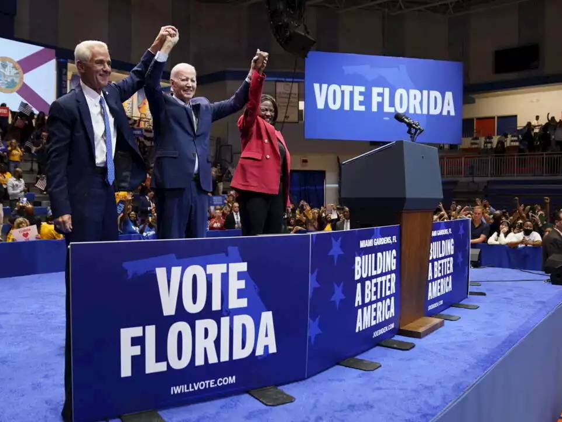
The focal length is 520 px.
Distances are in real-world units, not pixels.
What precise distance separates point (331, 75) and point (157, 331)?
197 inches

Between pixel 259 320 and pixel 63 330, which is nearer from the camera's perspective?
pixel 259 320

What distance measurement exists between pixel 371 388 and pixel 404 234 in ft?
3.03

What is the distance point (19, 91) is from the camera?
12.0 meters

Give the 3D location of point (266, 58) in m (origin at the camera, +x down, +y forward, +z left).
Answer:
(-0.76, 2.58, 0.08)

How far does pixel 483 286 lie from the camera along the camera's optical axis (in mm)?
4229

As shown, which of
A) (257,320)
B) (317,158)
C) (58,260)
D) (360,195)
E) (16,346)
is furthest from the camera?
(317,158)

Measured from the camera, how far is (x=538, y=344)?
9.16 feet

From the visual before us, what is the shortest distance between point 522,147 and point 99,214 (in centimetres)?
1638

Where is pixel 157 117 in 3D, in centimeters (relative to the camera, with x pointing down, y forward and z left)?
(-44, 241, 58)

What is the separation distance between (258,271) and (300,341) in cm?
34

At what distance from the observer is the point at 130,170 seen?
224cm

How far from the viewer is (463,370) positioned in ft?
6.80

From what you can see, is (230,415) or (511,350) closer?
(230,415)

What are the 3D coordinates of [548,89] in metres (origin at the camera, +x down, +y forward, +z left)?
(-4.12, 18.10, -9.06)

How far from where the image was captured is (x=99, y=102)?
6.96 ft

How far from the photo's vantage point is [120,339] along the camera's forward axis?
4.99 feet

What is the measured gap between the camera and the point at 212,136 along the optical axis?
17243mm

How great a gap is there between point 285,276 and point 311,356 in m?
0.35

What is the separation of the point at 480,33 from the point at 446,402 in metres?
18.7

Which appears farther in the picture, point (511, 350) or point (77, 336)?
point (511, 350)

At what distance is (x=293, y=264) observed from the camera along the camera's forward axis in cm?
189

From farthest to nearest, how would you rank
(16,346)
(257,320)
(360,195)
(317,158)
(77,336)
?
(317,158) → (360,195) → (16,346) → (257,320) → (77,336)
